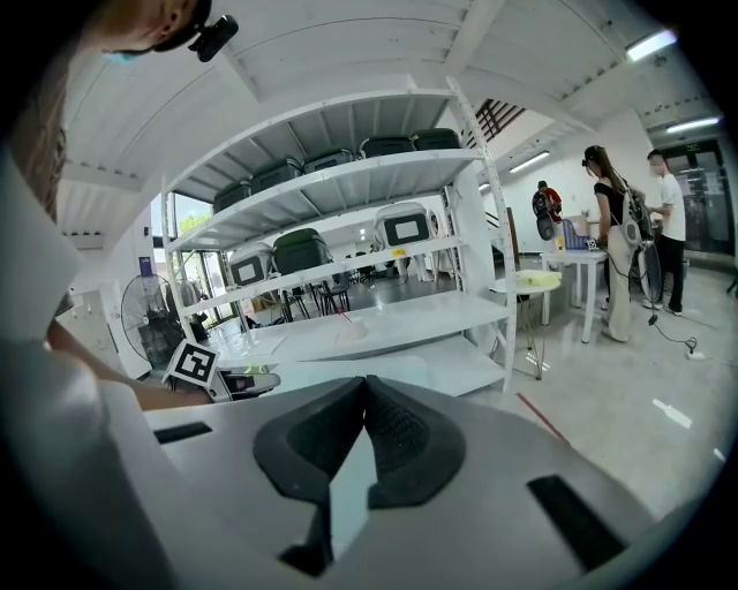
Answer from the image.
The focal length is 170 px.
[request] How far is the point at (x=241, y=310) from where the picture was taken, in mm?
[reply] roughly 1401 millimeters
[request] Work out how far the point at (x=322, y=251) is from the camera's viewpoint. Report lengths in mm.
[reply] roughly 976 millimeters
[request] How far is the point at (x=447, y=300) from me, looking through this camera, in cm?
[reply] roughly 119.6 centimeters
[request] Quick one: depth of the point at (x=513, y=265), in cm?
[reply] roughly 76.2 centimeters
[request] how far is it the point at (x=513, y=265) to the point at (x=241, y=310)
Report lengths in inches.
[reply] roughly 81.8 inches
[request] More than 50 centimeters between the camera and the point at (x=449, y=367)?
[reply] yes
